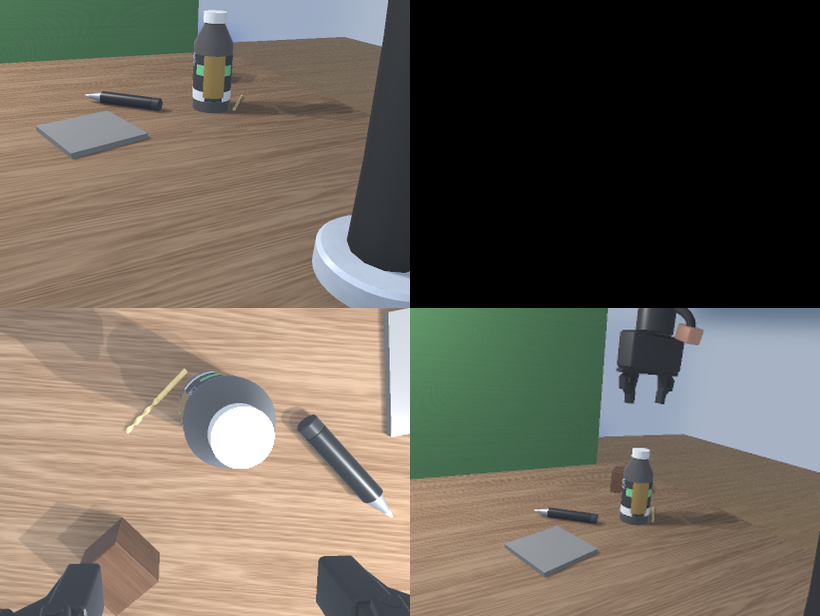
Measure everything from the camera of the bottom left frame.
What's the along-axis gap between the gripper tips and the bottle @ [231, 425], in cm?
7.4 cm

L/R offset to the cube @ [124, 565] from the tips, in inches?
left: 1.8 in

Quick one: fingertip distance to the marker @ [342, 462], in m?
0.225 m

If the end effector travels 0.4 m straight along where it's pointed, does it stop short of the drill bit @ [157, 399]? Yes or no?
no

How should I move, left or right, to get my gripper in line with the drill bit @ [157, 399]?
left

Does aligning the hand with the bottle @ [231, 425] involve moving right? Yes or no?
yes

